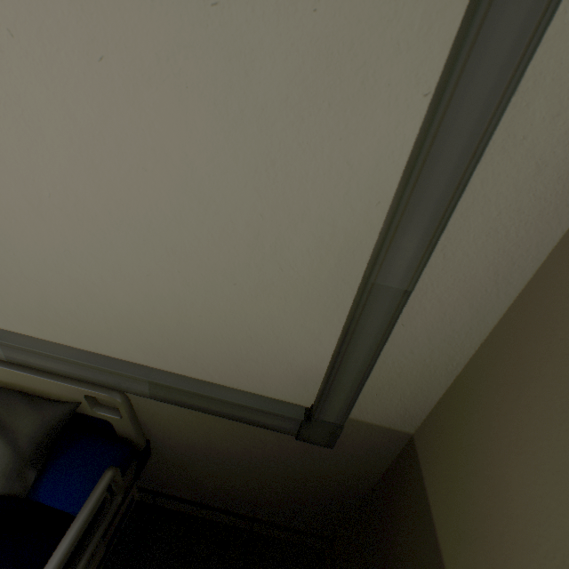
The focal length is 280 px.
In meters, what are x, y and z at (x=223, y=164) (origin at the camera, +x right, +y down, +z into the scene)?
(-0.12, -0.24, 0.57)

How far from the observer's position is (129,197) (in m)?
0.64

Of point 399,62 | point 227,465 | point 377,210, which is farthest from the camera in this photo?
point 227,465

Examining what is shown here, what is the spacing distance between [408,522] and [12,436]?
1215 millimetres

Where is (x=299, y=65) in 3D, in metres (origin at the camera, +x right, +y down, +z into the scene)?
(0.02, -0.37, 0.47)

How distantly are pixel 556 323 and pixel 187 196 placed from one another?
0.76 metres

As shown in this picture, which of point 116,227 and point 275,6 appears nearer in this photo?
point 275,6

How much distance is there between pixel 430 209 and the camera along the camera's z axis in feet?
1.68

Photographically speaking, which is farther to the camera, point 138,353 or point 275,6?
point 138,353

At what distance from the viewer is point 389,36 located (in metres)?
0.44

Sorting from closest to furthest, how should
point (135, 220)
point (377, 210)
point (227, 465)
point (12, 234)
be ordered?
point (377, 210) < point (135, 220) < point (12, 234) < point (227, 465)

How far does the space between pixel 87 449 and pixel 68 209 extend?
86 centimetres

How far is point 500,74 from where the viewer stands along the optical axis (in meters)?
0.41

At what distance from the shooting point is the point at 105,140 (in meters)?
0.58

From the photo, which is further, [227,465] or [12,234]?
[227,465]

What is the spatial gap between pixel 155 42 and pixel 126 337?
2.44ft

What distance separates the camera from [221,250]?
0.67 m

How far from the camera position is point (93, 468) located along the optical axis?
98 centimetres

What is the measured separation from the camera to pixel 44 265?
30.7 inches

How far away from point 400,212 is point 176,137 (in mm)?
456

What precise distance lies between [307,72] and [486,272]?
1.73ft

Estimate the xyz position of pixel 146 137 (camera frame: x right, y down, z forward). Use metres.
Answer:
(-0.28, -0.29, 0.57)

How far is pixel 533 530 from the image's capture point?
47cm
